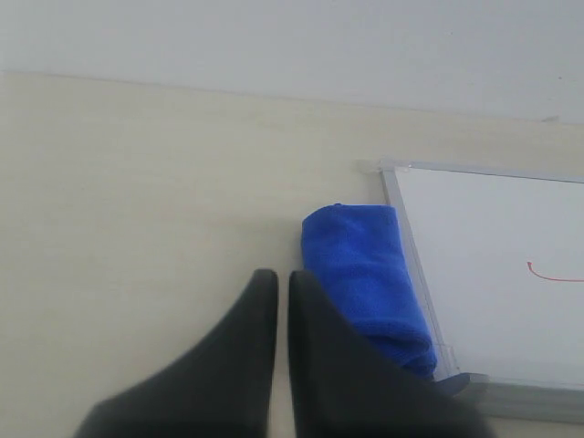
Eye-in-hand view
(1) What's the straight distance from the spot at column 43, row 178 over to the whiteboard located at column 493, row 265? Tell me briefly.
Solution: 44.0 cm
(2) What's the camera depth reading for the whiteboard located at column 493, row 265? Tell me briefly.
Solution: 40.9 cm.
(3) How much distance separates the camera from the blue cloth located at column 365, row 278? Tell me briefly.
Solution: Roughly 33.4 cm.
